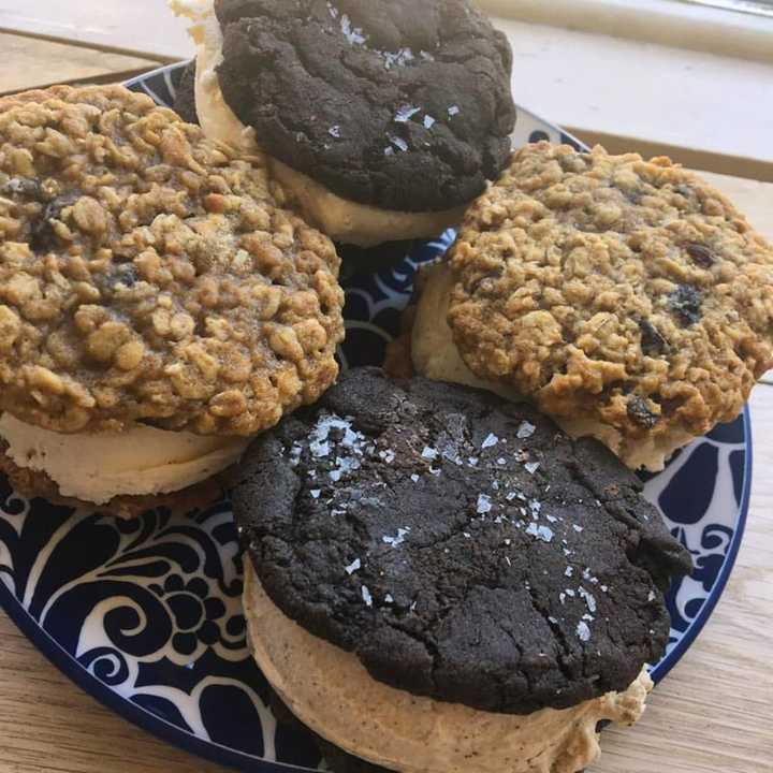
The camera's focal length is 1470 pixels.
- Find the difference in distance from the camera, the vanilla ice cream filling at 456,370 versus the dark chocolate cookie with sea salt at 460,543. Use metres. Use a full sentence.
- The offset in depth of the vanilla ice cream filling at 456,370 relative to the dark chocolate cookie with sea salt at 460,543 is 0.047 meters.
- Along the viewing direction, how far away is the point at 215,377? Use metres. Use a full sentence.
- The camera sees the point at 215,377 at a depth of 0.304 meters.
- Give me the direct distance from the dark chocolate cookie with sea salt at 460,543 to the golden brown cookie at 612,297. Use metres. Use a full sentence.
- The Euclidean distance from the dark chocolate cookie with sea salt at 460,543 to the golden brown cookie at 612,297 measures 0.069 meters.
- Can you tell how far the golden brown cookie at 612,297 is from the camera? Use metres. Use a full sentence.
- From the lens, the golden brown cookie at 612,297 is about 0.330 meters away.
- How far away does the point at 305,369 sit from the point where this was shot? Use metres. Use a full sentence.
- The estimated depth of the point at 305,369 from the camera is 0.316 meters.
- How far does the point at 633,408 lie from the point of view of this shot? Use metres. Use a full sentence.
- The point at 633,408 has a depth from the camera of 0.321 meters.
